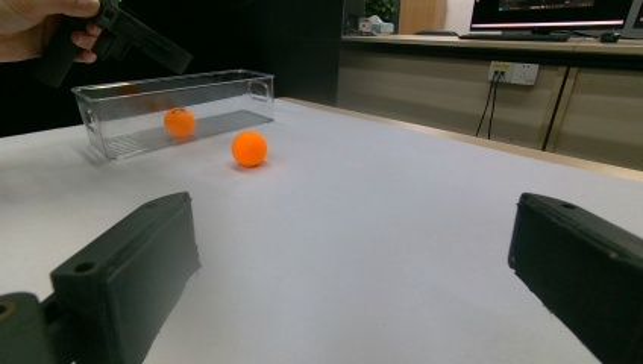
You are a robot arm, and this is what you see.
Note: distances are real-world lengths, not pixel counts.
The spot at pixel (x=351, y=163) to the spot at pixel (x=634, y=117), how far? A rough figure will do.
I get 129cm.
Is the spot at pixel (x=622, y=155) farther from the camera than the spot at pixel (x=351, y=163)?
yes
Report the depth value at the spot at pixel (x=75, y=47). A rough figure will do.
33cm.
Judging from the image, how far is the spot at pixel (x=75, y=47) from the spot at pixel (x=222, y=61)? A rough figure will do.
Just about 68cm.
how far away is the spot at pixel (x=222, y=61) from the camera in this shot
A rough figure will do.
97cm or so.
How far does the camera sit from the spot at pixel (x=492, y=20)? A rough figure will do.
166cm from the camera.
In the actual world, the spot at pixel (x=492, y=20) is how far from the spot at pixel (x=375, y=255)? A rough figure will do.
Looks like 187cm.
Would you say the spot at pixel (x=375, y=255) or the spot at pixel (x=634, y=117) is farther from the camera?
My answer is the spot at pixel (x=634, y=117).
